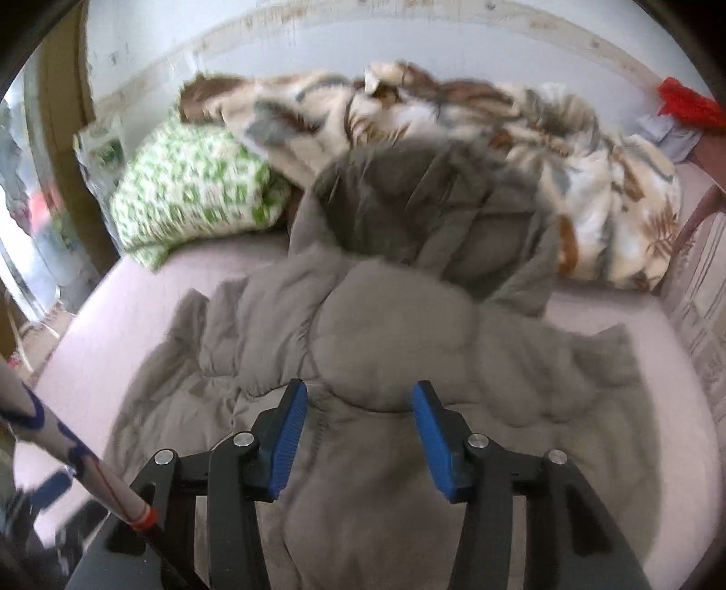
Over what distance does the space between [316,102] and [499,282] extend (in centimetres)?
45.0

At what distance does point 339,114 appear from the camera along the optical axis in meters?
0.384

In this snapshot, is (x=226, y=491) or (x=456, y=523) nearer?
(x=226, y=491)

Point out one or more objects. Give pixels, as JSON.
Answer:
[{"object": "grey quilted coat", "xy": [390, 345]}, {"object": "leaf-patterned blanket", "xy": [590, 182]}]

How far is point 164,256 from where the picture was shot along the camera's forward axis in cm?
50.5

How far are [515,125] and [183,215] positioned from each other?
61.9 centimetres

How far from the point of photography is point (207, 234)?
45.7cm

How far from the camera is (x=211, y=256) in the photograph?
0.501 m

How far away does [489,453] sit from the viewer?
0.217ft

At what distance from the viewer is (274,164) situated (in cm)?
37.2

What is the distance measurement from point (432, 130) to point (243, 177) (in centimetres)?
31.4

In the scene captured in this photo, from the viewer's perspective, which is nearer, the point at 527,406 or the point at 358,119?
the point at 527,406

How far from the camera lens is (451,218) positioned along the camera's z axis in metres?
0.252

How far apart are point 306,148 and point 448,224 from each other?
0.845 ft

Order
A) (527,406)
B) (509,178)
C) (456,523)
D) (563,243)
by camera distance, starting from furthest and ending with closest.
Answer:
(563,243), (509,178), (527,406), (456,523)

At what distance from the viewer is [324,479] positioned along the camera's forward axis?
125mm

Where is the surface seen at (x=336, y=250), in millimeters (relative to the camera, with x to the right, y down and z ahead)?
(-21, -60, 258)

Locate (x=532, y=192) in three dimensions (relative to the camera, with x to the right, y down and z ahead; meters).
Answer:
(0.172, -0.120, 0.219)
